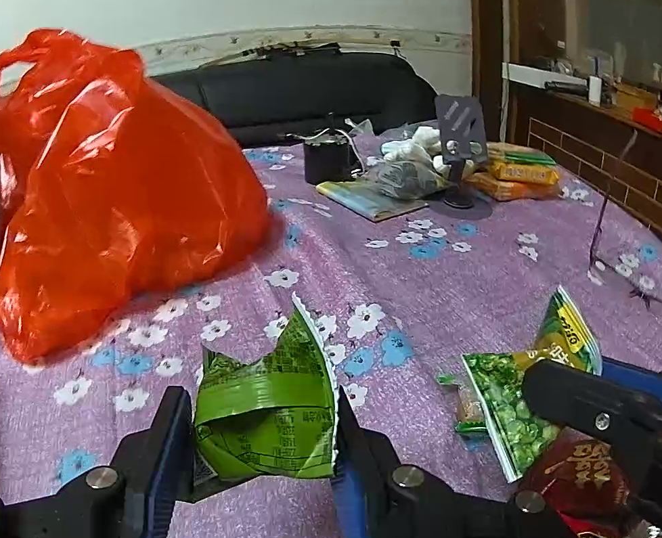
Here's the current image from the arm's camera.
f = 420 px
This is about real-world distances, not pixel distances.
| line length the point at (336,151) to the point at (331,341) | 29.7 cm |
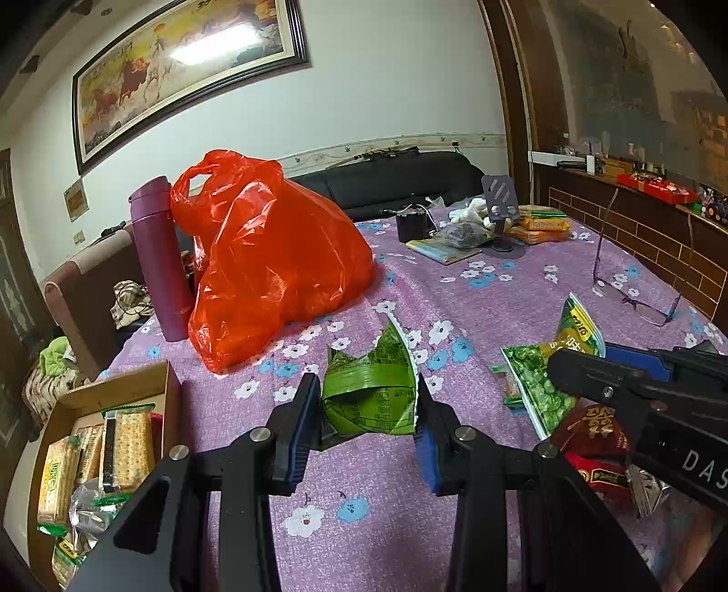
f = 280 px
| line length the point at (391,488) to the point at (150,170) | 210.0 cm |
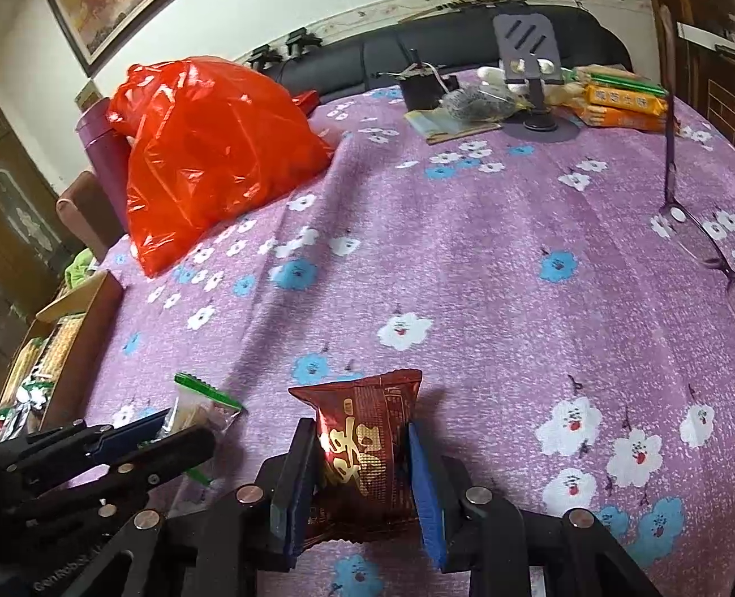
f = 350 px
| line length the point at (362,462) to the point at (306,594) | 6.9 cm |
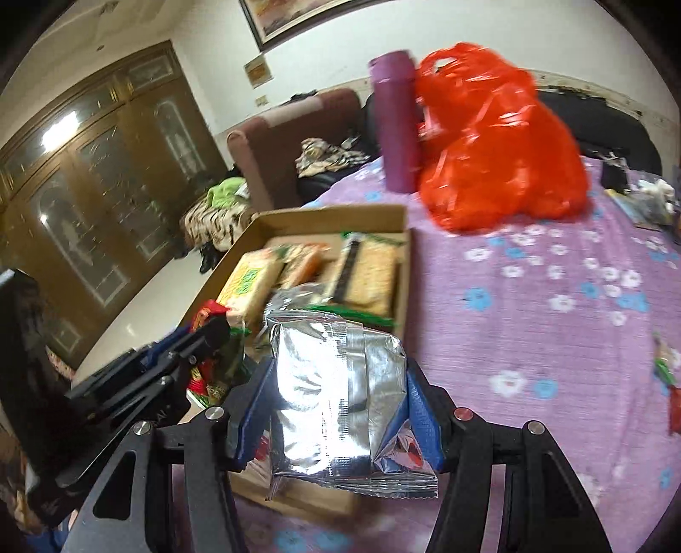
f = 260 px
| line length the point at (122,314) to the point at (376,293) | 304.0 cm |
